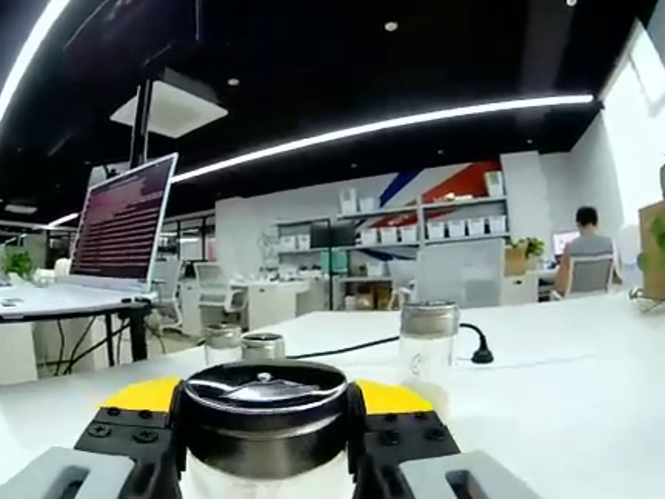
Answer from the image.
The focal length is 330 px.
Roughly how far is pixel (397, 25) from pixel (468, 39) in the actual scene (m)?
Approx. 1.01 m.
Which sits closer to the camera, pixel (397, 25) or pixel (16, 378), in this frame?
Pixel (16, 378).
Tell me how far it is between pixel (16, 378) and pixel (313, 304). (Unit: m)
Approx. 3.53 m.
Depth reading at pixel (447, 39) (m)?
Approx. 2.45 m.
